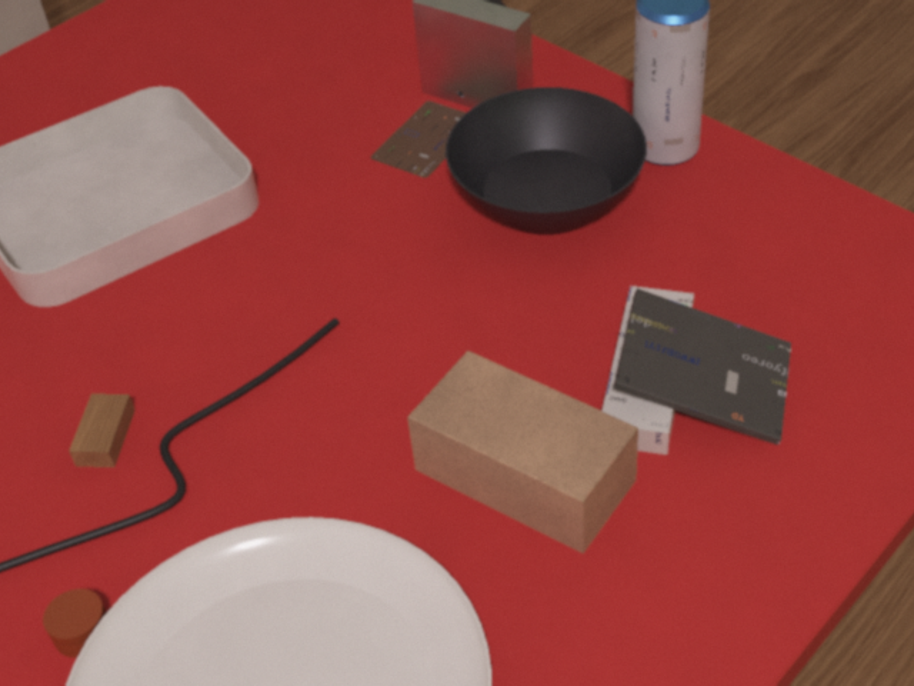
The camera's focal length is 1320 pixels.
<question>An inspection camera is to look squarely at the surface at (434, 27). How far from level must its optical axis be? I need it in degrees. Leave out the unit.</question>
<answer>0</answer>
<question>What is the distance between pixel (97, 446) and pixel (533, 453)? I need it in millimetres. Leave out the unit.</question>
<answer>278</answer>
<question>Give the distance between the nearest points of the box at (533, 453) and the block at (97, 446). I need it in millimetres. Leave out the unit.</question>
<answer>189</answer>
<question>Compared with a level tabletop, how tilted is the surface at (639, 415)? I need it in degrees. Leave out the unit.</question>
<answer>0</answer>
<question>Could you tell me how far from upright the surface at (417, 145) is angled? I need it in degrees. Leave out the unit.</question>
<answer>90</answer>
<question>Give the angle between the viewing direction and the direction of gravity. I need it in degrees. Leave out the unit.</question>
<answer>44</answer>
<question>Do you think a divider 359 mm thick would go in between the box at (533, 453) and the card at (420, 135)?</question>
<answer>No</answer>
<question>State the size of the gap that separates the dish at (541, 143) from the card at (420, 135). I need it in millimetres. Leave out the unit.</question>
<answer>38</answer>
